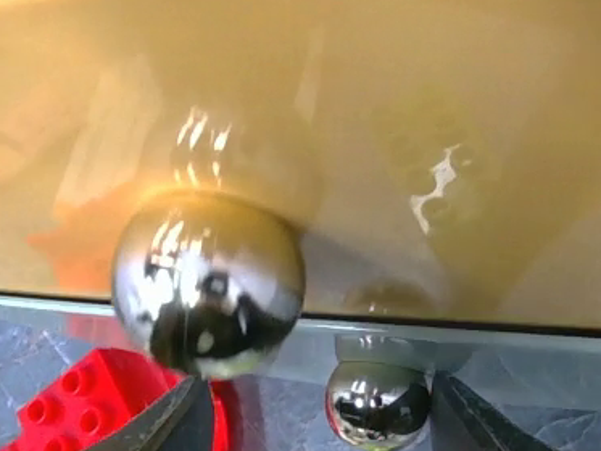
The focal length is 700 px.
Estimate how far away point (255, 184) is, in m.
0.081
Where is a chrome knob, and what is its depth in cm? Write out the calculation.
Position in the image: (208, 274)
Edge pixels: (116, 251), (296, 319)
Apparent size = √((296 − 116)² + (319 − 251)²) = 192 px
True size ≈ 2.2 cm
Distance from the camera = focal length × true size / apparent size = 700 × 2.2 / 192 = 8.0 cm
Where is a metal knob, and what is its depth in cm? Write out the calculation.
Position in the image: (374, 392)
Edge pixels: (326, 399), (428, 416)
Apparent size = √((428 − 326)² + (416 − 399)²) = 103 px
True size ≈ 2.0 cm
Distance from the camera = focal length × true size / apparent size = 700 × 2.0 / 103 = 13.6 cm
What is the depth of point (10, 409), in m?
0.263
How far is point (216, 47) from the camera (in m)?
0.060
